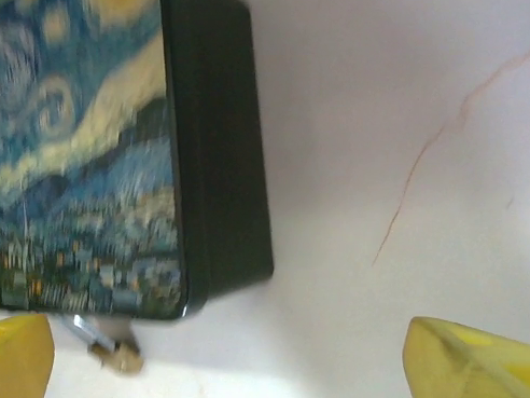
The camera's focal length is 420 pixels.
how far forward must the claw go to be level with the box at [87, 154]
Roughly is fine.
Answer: The fingertips would come level with the box at [87, 154] after a forward move of 0.11 metres.
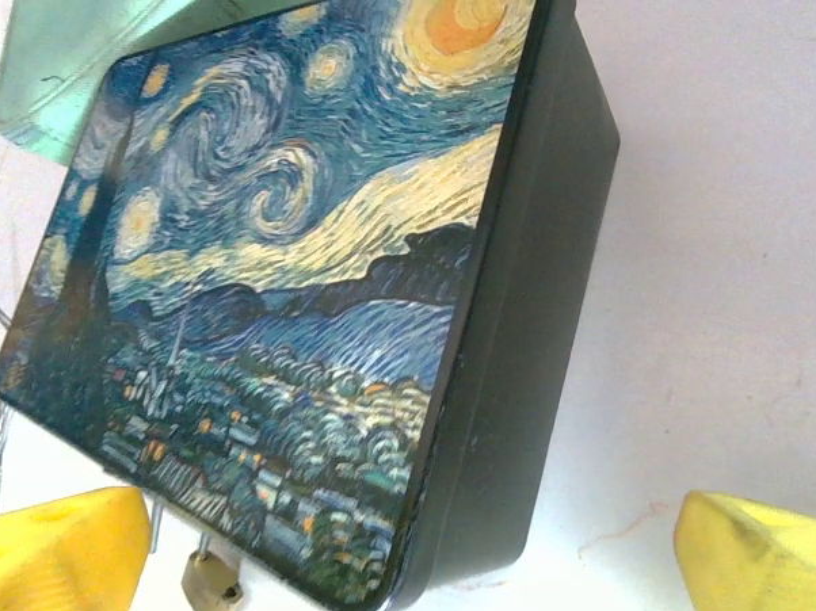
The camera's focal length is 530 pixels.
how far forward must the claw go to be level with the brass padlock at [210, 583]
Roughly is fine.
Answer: The fingertips would come level with the brass padlock at [210, 583] after a forward move of 0.09 metres.
